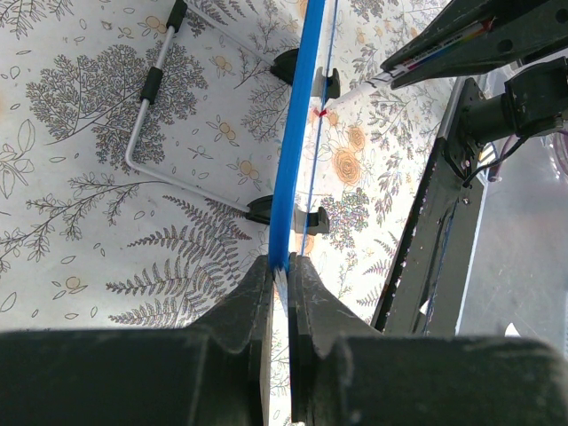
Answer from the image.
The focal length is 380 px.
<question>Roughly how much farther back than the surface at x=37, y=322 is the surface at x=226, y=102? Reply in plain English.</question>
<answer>by 110 millimetres</answer>
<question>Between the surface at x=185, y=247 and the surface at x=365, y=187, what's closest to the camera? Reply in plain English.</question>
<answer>The nearer one is the surface at x=185, y=247.</answer>
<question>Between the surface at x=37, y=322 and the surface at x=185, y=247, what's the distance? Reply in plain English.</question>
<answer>Somewhere around 99 millimetres.</answer>
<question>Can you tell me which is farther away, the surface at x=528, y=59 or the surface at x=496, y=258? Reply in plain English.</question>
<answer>The more distant is the surface at x=496, y=258.</answer>
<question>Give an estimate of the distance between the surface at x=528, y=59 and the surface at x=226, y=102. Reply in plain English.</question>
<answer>That's roughly 226 millimetres.</answer>
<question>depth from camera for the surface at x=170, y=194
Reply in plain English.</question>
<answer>Roughly 278 millimetres from the viewpoint.</answer>
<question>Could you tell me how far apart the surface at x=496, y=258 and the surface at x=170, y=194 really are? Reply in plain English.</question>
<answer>Best guess: 511 millimetres.</answer>
